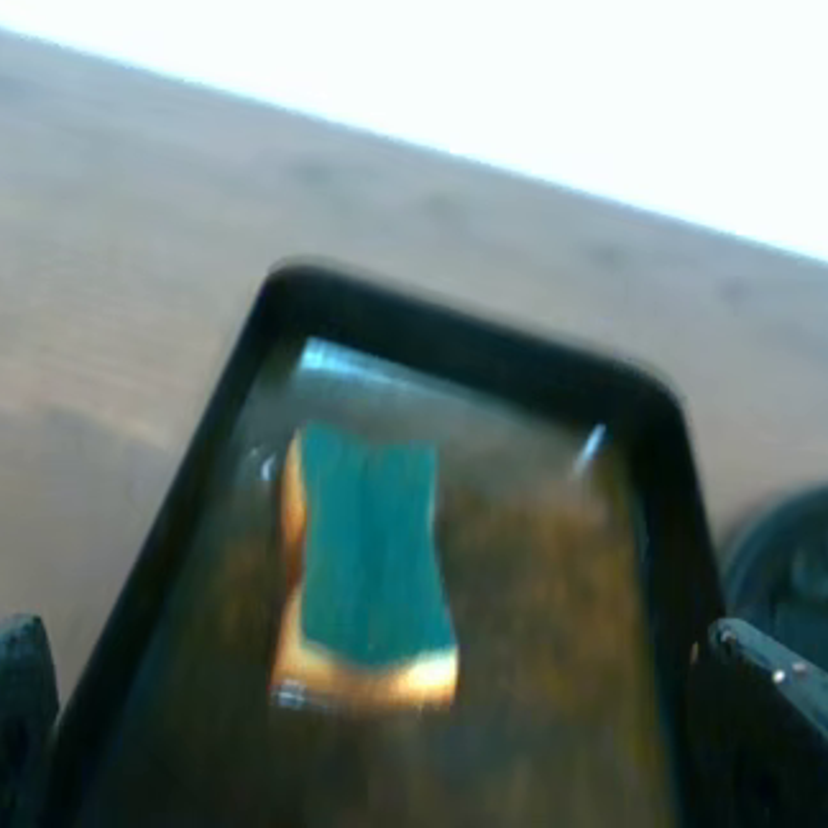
Could you tell me how far to the left or right the wet rectangular black tray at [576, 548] is from the fingers?
right: 8.0cm

Please tell me the depth of the wet rectangular black tray as seen from the camera.
32.8cm

